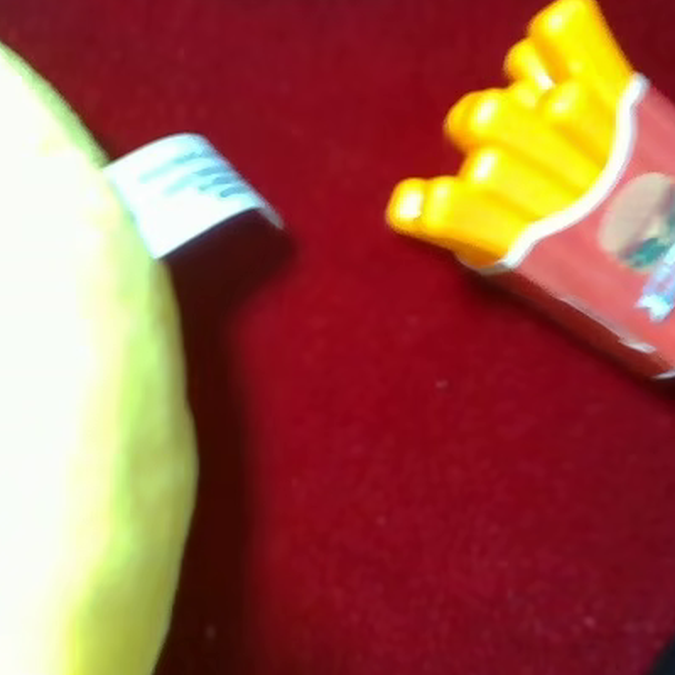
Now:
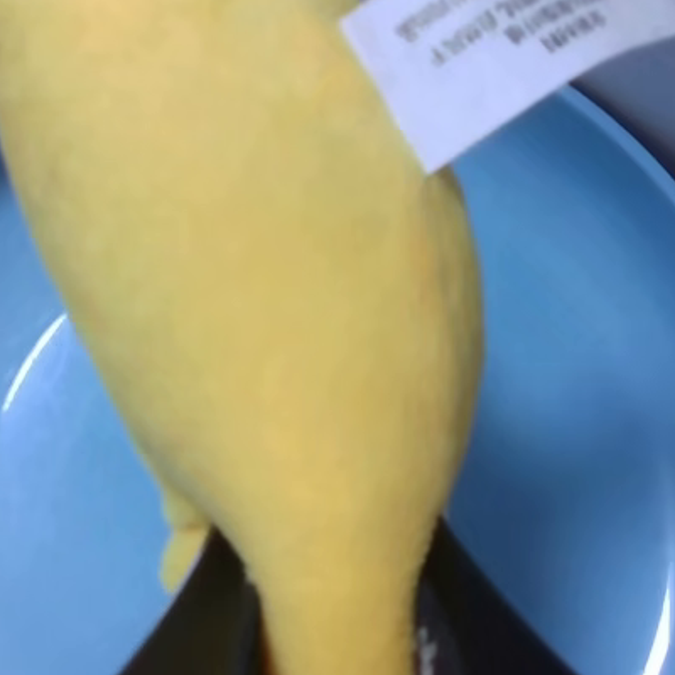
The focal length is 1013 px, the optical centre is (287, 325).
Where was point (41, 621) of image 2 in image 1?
out of view
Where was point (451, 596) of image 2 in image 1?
on the gripper
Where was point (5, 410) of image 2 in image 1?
out of view
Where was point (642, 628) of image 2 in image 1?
out of view
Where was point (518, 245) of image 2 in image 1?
out of view
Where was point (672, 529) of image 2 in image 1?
out of view
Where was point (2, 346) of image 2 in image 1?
out of view
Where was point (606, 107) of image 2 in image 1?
out of view
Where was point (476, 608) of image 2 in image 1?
on the gripper
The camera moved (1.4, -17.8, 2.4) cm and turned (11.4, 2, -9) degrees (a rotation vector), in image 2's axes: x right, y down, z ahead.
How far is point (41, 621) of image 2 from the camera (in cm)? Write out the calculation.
In image 1: out of view, so can't triangulate
Depth by eye ≈ 22.0 cm
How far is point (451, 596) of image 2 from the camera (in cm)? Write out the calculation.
In image 1: it moves with the camera, so can't triangulate
Depth by eye ≈ 10.2 cm
